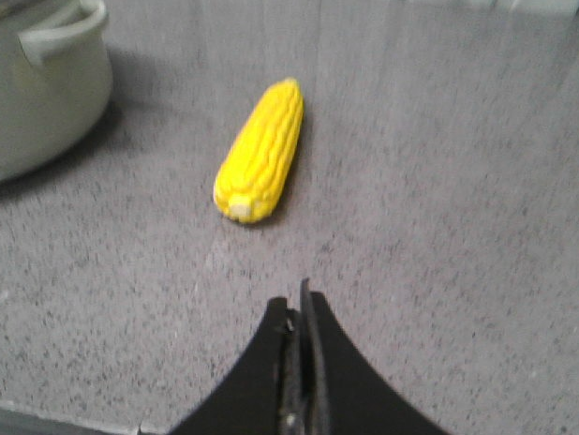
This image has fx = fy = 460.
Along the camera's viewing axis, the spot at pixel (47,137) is 0.36 m out.
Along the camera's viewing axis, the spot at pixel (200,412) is 0.07 m out.
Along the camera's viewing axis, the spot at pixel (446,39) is 0.58 m out.
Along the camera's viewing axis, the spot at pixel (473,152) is 0.43 m out.
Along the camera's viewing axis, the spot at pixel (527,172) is 0.41 m out.
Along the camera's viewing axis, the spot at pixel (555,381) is 0.29 m out.
